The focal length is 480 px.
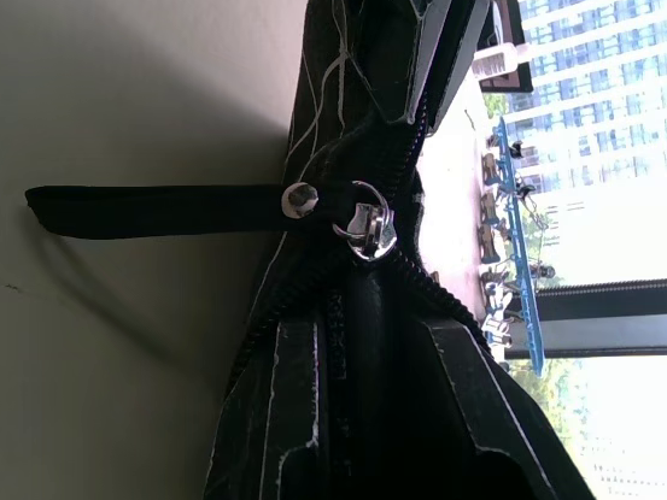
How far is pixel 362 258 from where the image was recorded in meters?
0.078

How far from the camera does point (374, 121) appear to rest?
0.085m

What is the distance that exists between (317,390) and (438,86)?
61 mm

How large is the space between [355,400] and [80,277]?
3.07 inches

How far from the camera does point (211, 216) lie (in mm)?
81

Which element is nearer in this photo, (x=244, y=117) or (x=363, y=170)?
(x=363, y=170)

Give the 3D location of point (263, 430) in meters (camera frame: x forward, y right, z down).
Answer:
(0.057, -0.008, 0.022)

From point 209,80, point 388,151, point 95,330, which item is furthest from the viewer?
point 209,80

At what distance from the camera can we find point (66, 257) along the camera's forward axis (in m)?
0.109

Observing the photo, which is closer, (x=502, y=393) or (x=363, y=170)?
(x=502, y=393)

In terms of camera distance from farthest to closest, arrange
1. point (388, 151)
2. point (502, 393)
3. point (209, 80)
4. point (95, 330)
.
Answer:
1. point (209, 80)
2. point (95, 330)
3. point (388, 151)
4. point (502, 393)

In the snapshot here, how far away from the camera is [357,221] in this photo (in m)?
0.080

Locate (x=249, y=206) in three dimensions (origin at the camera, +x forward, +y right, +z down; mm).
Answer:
(80, -14, -7)

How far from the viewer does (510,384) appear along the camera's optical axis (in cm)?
6.3

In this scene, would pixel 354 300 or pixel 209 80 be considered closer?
pixel 354 300

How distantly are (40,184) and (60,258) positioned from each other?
18 mm

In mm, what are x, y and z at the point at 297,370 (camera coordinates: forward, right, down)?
(63, -5, 16)

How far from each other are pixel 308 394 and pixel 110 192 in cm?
5.5

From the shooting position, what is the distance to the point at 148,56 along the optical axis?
0.145 metres

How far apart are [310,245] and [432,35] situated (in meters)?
0.042

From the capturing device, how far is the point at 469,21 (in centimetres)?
8.9

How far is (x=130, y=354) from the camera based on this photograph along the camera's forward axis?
11.7cm
